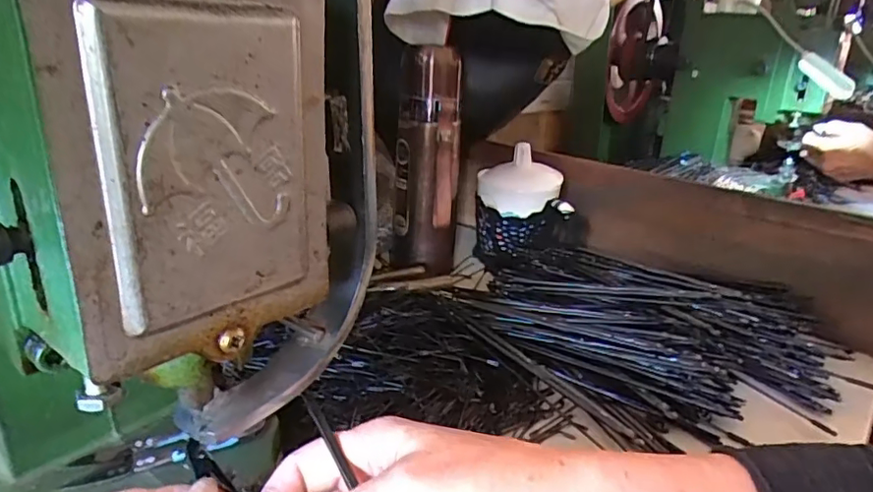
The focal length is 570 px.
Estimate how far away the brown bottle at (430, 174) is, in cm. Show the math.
Edges: (437, 45), (427, 276)
True span: about 23.4 cm
Span in the image = sqrt((437 - 427)^2 + (276 - 45)^2) = 231 px
Distance from the camera = focal length * true span / span in the image = 570 * 23.4 / 231 = 57.7 cm
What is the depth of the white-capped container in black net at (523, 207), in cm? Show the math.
Edges: (523, 141), (523, 262)
True span: about 13.2 cm
Span in the image = 262 - 141 = 121 px
Distance from the camera = focal length * true span / span in the image = 570 * 13.2 / 121 = 62.2 cm
